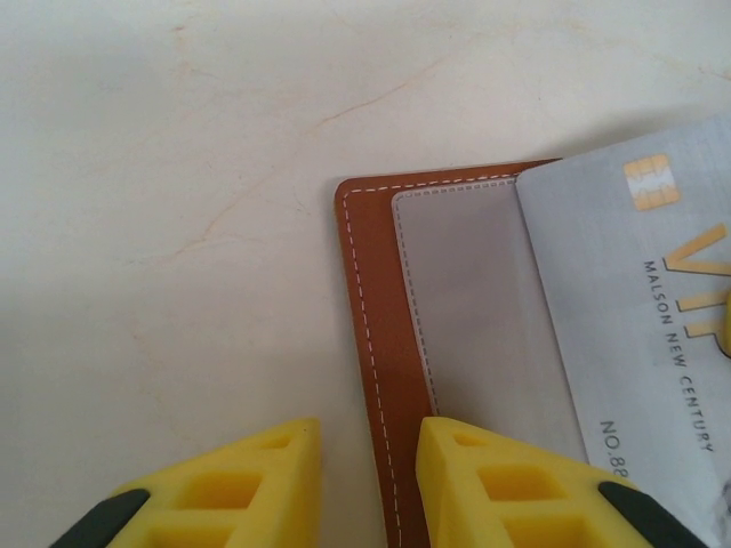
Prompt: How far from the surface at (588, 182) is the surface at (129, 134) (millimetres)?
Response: The Euclidean distance from the surface at (129, 134) to the surface at (588, 182) measures 110mm.

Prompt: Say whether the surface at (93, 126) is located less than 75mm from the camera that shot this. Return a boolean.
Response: false

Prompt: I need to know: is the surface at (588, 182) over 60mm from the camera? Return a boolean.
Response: true

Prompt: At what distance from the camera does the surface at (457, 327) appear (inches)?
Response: The surface at (457, 327) lies at roughly 4in from the camera.

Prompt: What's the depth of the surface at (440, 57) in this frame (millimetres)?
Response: Seen from the camera, the surface at (440, 57) lies at a depth of 118mm.

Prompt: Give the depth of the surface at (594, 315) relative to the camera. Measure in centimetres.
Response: The range from the camera to the surface at (594, 315) is 10cm.

